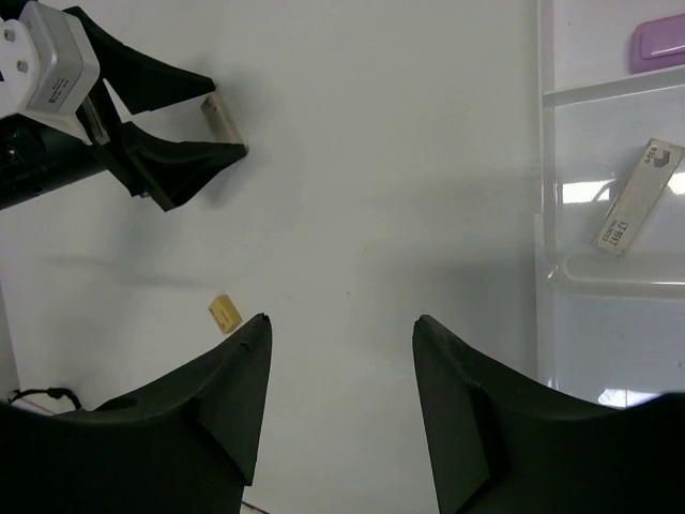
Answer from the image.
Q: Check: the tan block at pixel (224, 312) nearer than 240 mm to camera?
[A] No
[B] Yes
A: A
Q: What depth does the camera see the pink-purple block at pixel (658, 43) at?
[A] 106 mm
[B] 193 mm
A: B
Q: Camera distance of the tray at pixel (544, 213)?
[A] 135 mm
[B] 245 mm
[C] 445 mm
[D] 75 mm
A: B
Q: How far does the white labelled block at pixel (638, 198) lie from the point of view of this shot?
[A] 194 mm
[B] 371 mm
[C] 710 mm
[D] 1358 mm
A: A
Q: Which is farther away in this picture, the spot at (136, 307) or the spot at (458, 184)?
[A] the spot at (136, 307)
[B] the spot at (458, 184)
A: A
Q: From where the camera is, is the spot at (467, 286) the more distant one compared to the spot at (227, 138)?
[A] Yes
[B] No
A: B
